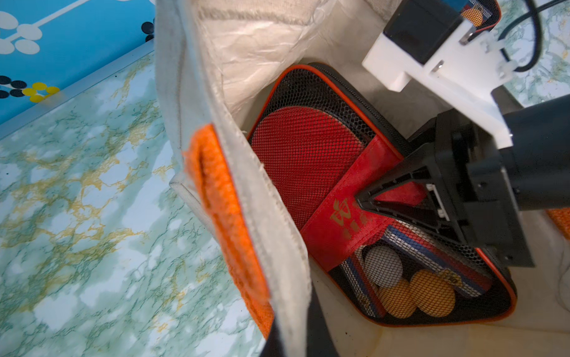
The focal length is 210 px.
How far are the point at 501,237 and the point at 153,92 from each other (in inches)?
16.35

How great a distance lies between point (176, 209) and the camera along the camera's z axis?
0.304 metres

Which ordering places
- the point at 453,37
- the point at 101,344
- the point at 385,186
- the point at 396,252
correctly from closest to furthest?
the point at 453,37, the point at 385,186, the point at 396,252, the point at 101,344

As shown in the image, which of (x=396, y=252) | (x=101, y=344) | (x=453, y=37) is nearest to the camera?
(x=453, y=37)

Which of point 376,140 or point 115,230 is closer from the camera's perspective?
point 376,140

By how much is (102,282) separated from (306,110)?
33.1 centimetres

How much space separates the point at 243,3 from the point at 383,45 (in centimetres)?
8.0

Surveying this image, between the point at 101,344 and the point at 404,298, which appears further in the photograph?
the point at 101,344

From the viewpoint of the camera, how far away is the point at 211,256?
0.978 feet

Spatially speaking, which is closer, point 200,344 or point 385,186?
point 385,186

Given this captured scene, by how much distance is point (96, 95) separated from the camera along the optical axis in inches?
12.63

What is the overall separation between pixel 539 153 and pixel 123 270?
0.409m

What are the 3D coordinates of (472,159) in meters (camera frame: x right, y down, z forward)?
(0.099, -0.010, 0.106)

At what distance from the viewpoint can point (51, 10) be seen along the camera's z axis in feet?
0.861

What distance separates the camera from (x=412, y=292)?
222mm

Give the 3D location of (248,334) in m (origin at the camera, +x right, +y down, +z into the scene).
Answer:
(-0.048, 0.192, 0.287)

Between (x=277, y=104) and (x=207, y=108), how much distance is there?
0.163 m

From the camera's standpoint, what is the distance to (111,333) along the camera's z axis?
27.9 centimetres

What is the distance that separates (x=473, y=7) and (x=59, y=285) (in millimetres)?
770

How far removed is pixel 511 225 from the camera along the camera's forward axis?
97 mm

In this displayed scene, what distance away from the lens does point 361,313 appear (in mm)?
257

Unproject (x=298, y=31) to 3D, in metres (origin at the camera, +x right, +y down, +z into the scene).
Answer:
(0.009, -0.093, 0.136)

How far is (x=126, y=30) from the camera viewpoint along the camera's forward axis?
0.327 metres
